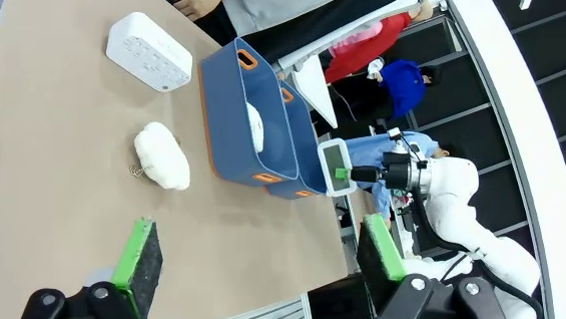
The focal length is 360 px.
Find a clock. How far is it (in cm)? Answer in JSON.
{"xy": [148, 51], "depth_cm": 48.1}
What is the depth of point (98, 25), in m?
0.48
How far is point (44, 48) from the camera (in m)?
0.38
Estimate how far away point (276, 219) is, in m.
0.82
